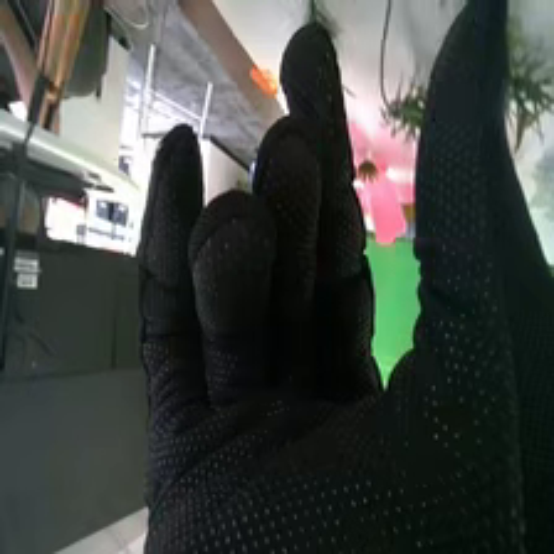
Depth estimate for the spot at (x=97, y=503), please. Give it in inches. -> 25.1 in
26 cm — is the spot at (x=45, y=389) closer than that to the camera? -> no
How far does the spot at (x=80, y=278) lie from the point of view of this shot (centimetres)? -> 57.7 cm
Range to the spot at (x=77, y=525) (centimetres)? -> 61.0 cm
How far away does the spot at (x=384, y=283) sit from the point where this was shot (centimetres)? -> 129.9 cm
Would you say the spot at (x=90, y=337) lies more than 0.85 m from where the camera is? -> no
